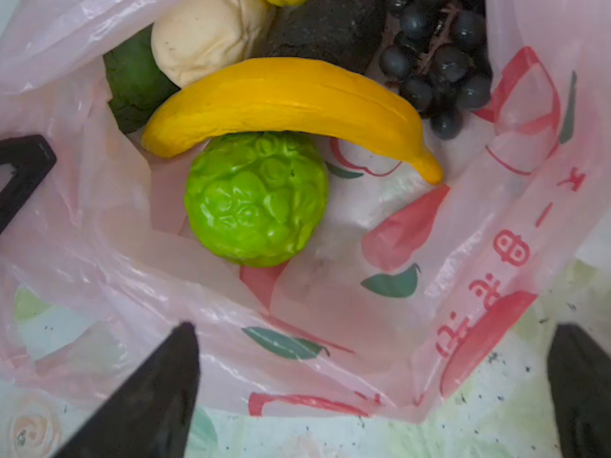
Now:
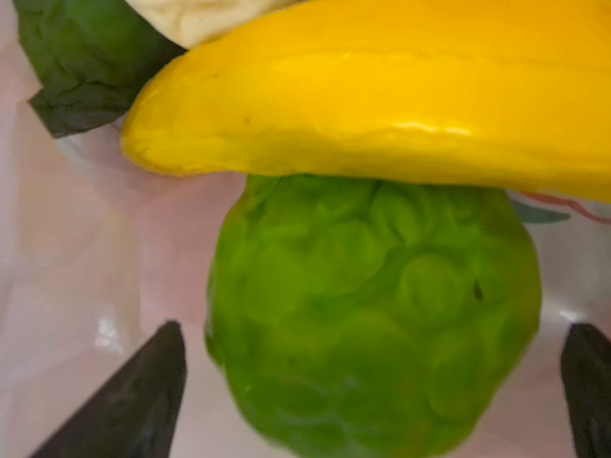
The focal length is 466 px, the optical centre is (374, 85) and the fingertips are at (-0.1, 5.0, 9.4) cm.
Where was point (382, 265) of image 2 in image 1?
[255, 160]
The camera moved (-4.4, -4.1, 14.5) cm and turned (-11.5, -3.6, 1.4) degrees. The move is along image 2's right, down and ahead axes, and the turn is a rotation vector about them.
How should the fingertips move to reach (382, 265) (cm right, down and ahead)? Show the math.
Same point in image 1: (255, 160)
Lens distortion: small
With the camera's turn undone = (255, 160) rotated by (11.5, 3.6, -1.4) degrees = (288, 68)
Parallax in y = 68 − 265 = -197 px
Pixels from centre = 68 − 85 = -17 px
Depth = (focal length × move down − pixels from centre × move ahead) / parallax = (466 × (-4.1) − (-17) × 14.5) / (-197) = (-1910.6 − (-246.5)) / (-197) = -1664.1 / (-197) = 8.4 cm
Right of the camera ≈ 0.1 cm
Down from the camera ≈ 3.0 cm
From the fingertips = (right, down, depth) − fingertips = (0.1, 3.0, 8.4) − (-0.1, 5.0, 9.4) = (0.2, -2.0, -1.0) cm
Between the fingers? no
